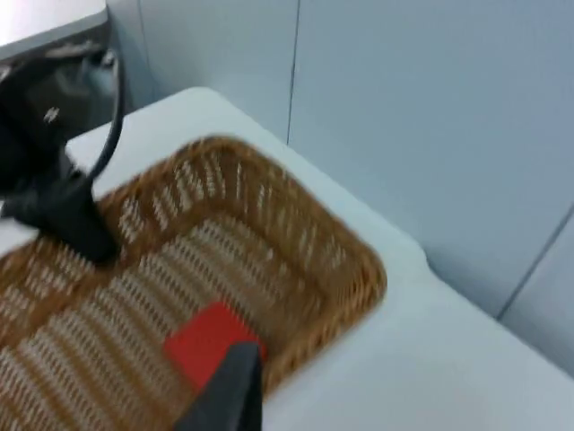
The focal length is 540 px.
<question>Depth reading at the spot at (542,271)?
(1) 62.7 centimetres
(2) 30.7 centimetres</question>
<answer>1</answer>
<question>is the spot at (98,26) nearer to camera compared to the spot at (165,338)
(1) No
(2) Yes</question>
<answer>1</answer>
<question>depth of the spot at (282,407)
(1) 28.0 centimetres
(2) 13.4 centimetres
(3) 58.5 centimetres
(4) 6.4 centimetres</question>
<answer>3</answer>
